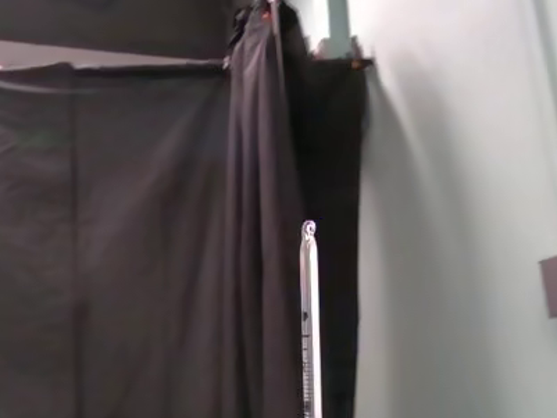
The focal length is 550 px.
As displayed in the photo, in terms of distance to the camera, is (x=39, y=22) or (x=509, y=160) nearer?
(x=509, y=160)

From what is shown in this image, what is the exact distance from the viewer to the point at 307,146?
4.358 ft

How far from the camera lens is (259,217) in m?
1.09

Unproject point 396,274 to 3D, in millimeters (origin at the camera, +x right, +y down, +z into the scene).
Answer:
(271, 151, 1251)

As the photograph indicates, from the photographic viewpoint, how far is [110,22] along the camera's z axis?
2.81 meters

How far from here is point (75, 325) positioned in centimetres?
116.8

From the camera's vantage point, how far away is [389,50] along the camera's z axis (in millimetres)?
1332

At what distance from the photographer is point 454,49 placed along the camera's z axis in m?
1.09

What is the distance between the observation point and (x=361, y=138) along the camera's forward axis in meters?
1.43

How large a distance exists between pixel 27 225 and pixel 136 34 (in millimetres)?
1849

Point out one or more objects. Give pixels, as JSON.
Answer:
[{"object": "rod", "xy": [310, 353]}]

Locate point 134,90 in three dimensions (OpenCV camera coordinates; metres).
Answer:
(-0.349, -0.284, 1.347)

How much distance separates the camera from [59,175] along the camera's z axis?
4.148 ft

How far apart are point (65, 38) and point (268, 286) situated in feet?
7.35

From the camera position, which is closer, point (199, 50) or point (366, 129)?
point (366, 129)

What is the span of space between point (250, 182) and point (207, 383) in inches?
17.01

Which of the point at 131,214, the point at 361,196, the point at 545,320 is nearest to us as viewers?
the point at 545,320

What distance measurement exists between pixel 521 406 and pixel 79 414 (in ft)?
2.82
